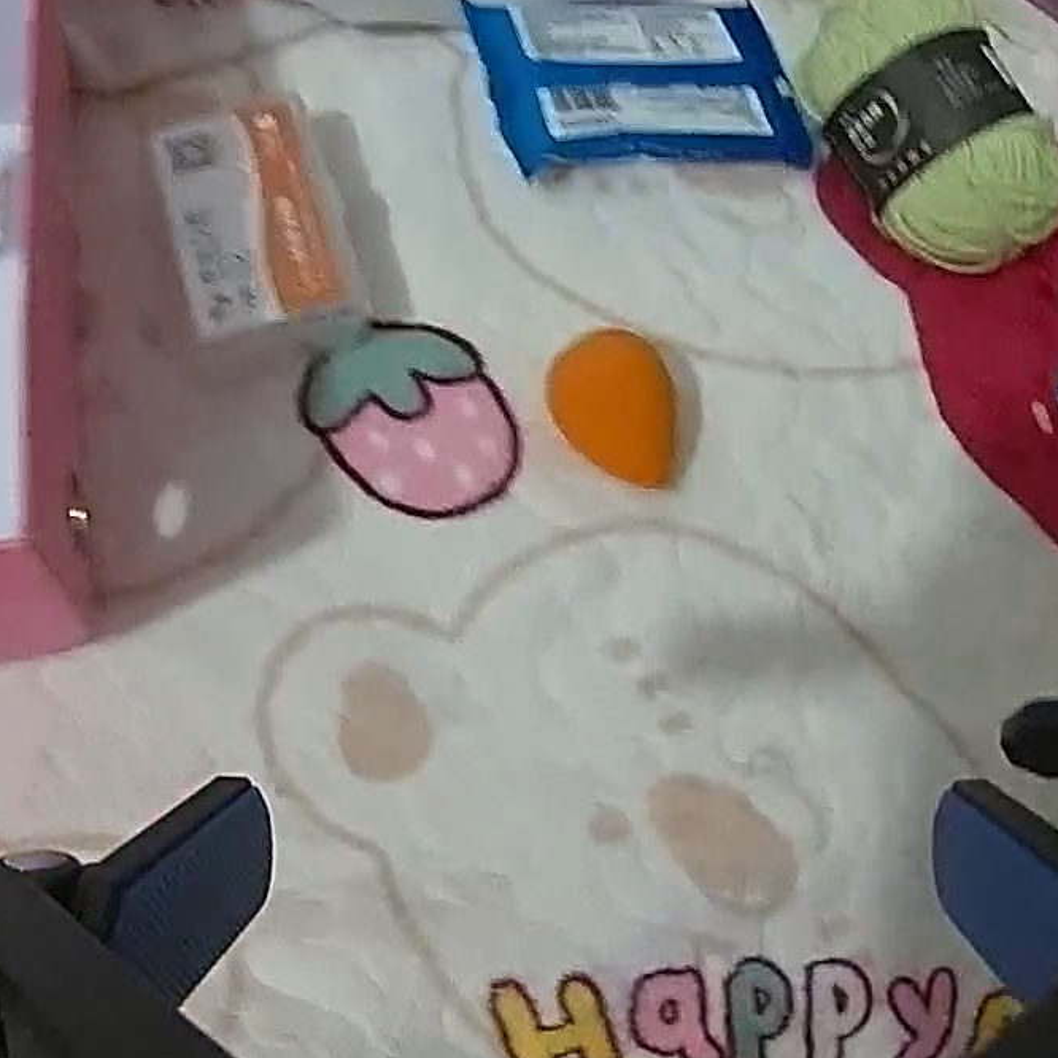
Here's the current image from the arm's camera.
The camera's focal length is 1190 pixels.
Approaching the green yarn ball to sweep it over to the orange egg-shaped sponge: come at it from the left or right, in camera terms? right
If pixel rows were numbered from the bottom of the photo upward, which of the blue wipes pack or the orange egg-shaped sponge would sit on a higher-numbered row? the blue wipes pack
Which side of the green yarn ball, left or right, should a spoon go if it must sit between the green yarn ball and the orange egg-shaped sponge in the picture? left
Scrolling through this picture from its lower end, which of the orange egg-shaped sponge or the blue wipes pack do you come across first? the orange egg-shaped sponge
